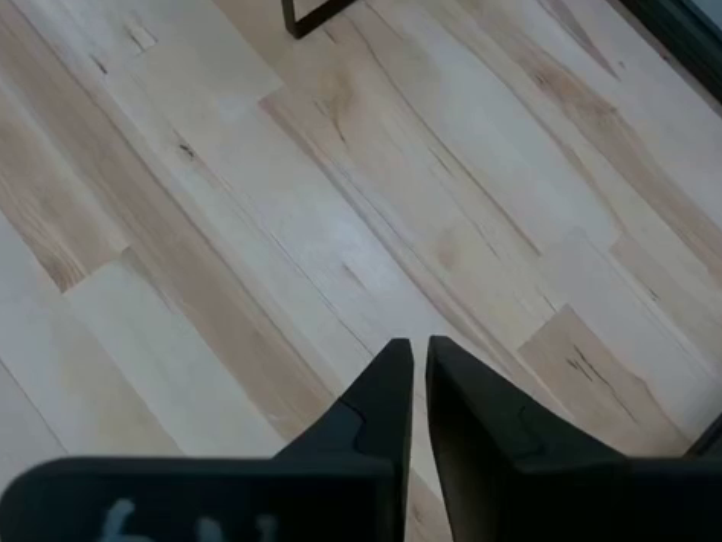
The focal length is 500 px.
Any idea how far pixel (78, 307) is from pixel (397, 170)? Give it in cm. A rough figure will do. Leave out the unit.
20
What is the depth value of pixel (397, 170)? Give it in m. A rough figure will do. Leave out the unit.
0.30
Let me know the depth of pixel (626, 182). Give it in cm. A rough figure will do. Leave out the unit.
31
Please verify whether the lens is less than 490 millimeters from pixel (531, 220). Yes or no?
yes
